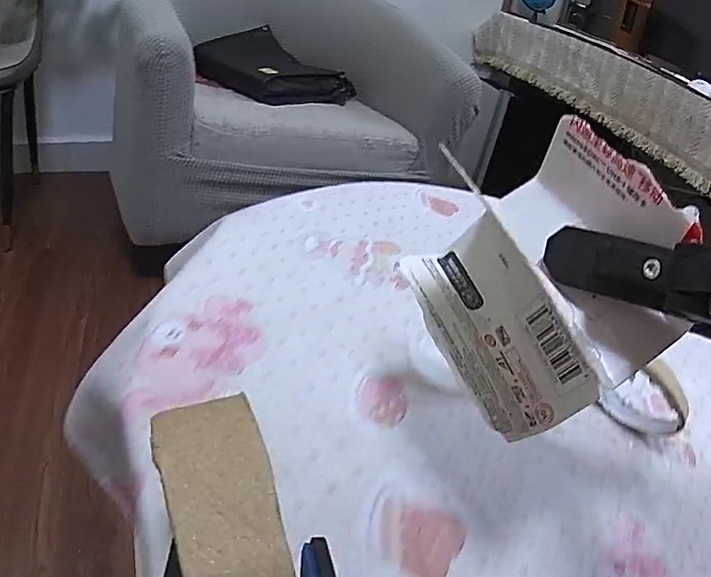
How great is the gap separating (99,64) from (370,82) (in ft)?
2.48

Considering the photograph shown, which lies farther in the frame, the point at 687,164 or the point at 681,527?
the point at 687,164

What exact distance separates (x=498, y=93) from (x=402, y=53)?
1.416ft

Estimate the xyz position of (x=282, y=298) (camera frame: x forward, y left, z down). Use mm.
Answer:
(254, 33, 5)

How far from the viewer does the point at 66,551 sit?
0.59 metres

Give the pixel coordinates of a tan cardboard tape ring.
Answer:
[222, 524]

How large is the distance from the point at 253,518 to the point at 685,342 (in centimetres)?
36.7

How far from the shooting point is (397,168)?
1.17 metres

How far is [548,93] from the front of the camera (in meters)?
1.39

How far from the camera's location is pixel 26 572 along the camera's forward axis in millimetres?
546

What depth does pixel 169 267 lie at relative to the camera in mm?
349

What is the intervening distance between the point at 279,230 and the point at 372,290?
6.7 centimetres

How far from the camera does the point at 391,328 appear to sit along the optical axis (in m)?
0.26

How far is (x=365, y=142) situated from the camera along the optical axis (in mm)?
1109

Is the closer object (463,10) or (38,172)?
(38,172)

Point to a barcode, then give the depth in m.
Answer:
(555, 344), 0.166 m

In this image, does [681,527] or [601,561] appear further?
[681,527]

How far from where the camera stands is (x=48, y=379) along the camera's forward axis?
826mm

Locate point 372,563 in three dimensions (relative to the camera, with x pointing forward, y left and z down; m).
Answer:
(0.152, -0.007, 0.080)

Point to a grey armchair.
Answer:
[279, 108]

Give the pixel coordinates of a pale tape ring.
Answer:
[647, 401]
